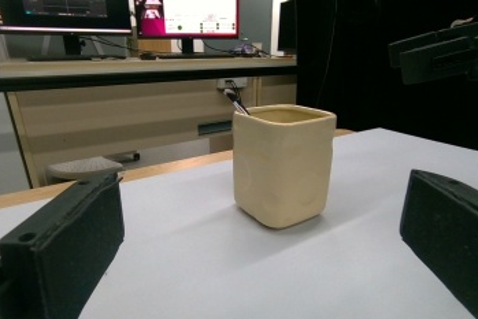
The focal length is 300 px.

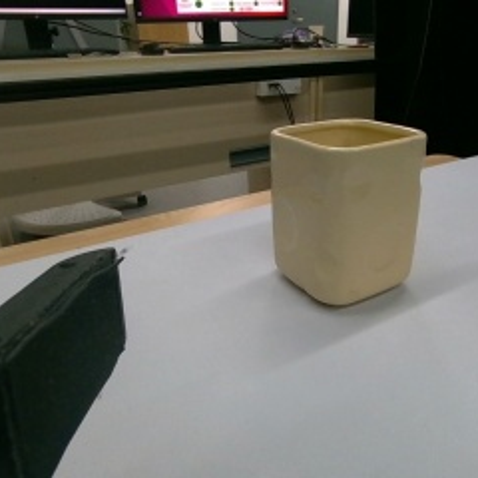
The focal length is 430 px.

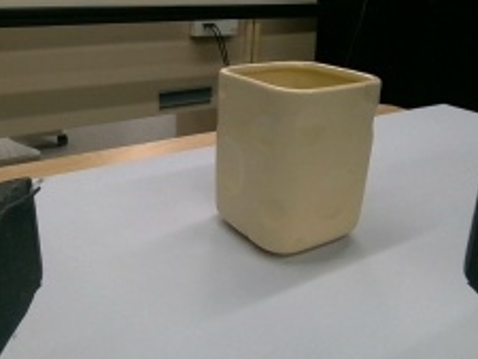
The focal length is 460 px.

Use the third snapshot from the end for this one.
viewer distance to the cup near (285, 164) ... 27 centimetres
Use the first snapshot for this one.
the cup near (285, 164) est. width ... 10 centimetres
